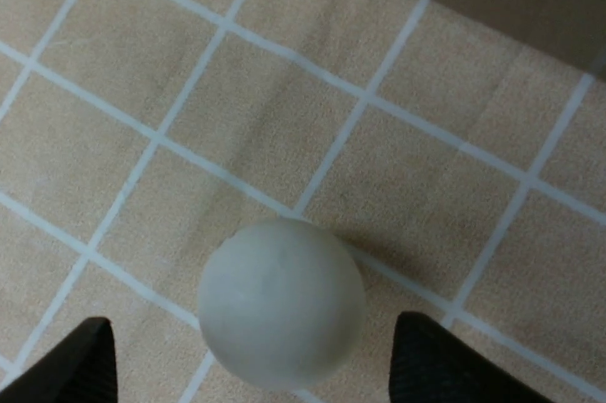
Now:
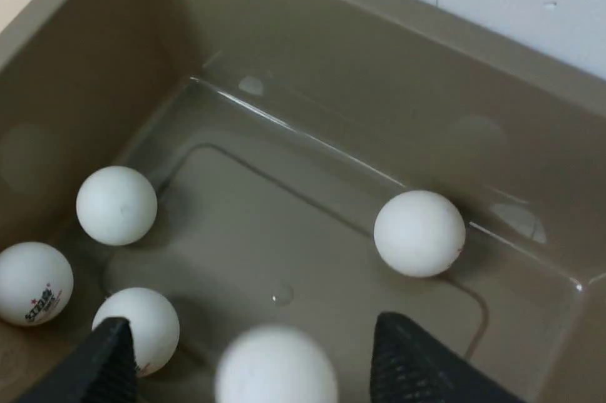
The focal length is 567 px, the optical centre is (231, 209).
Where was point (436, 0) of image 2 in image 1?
out of view
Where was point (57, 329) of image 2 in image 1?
out of view
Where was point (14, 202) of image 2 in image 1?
out of view
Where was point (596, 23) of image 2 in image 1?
out of view
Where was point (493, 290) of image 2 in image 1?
out of view
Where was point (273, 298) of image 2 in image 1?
out of view
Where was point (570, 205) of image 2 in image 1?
out of view
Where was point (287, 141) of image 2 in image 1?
out of view
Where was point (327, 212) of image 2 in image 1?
out of view
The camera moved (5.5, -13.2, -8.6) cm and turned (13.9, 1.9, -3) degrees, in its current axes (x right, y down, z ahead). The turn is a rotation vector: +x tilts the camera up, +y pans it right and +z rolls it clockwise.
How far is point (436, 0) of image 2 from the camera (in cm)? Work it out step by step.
Same point in image 1: out of view, so can't triangulate
Depth by eye ≈ 23.0 cm
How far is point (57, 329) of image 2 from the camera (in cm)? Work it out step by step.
Same point in image 1: out of view, so can't triangulate
Depth by eye ≈ 28.6 cm
